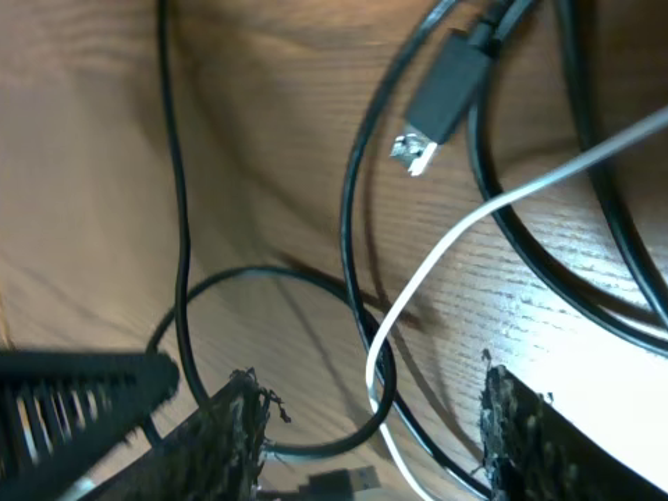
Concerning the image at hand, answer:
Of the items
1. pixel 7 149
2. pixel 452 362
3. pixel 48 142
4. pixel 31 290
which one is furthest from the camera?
pixel 31 290

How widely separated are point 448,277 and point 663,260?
0.209 feet

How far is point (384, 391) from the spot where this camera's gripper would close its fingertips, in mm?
89

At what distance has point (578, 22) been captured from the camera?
4.37 inches

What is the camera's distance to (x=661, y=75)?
102 millimetres

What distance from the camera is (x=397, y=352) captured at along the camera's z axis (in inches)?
7.08

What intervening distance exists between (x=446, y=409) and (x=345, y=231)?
78mm

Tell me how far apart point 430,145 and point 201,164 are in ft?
0.467

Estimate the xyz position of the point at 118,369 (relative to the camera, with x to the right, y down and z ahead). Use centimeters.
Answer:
(-8.3, 4.6, 18.0)

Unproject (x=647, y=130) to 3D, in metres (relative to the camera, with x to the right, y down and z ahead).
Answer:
(0.078, -0.030, 0.106)

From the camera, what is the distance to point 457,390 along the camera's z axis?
16.4 centimetres

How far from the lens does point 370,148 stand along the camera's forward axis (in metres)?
0.164

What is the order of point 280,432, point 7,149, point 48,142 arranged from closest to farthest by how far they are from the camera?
point 280,432 → point 48,142 → point 7,149

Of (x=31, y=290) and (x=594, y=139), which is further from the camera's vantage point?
(x=31, y=290)

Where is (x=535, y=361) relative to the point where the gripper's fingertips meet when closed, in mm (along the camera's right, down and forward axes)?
(59, 1, 46)

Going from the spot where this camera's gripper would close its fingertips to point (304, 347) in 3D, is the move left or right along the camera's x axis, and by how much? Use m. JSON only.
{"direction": "left", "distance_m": 0.020}

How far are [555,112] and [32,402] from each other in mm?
194

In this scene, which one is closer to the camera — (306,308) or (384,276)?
(384,276)

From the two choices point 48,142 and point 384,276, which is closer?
point 384,276

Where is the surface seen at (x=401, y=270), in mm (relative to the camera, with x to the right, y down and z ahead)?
(26, 8, 168)

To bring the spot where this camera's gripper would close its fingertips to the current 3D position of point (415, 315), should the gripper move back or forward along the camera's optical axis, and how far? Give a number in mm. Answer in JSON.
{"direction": "forward", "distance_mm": 74}

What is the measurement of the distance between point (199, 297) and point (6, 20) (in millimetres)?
296

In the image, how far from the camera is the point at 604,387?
0.420 ft

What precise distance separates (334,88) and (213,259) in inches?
4.97

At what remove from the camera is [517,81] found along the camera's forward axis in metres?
0.124

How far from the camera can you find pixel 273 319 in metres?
0.230

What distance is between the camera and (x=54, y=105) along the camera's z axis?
13.76 inches
